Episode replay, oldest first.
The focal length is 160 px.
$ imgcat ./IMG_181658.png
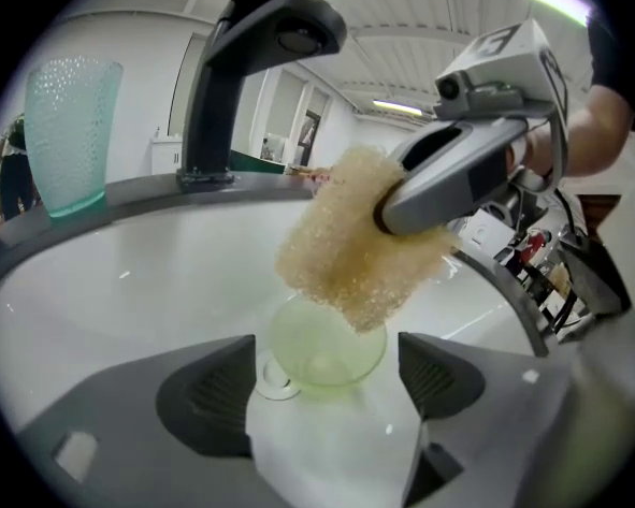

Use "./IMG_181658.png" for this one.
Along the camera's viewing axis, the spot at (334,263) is 11.0 centimeters out.
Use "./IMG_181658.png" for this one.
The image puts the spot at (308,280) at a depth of 11.1 centimeters.
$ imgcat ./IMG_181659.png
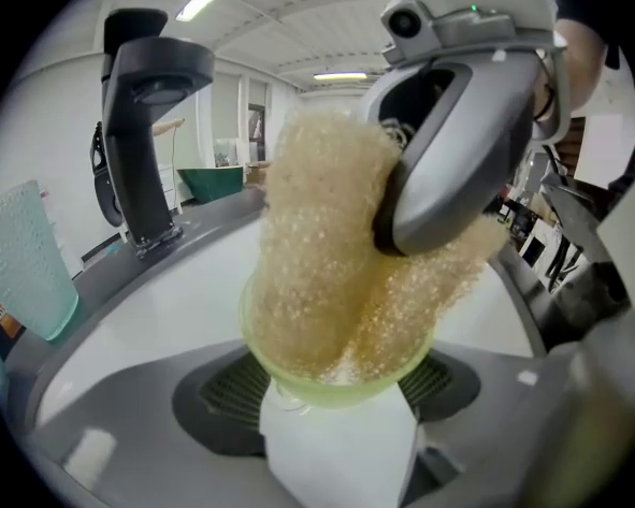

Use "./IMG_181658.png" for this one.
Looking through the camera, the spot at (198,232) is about 12.0 centimeters away.
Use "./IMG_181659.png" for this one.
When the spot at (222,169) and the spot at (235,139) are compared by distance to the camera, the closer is the spot at (222,169).
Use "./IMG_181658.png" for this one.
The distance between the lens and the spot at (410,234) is 10.3 centimeters.
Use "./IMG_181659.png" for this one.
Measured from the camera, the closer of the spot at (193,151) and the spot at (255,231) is the spot at (255,231).
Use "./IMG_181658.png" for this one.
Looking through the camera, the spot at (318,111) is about 359.3 centimeters away.
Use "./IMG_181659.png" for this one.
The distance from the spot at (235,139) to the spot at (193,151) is 109.3 centimeters.
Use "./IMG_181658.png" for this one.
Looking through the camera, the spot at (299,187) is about 22.2 centimeters away.
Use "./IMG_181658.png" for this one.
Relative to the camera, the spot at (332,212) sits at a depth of 10.4 centimeters.
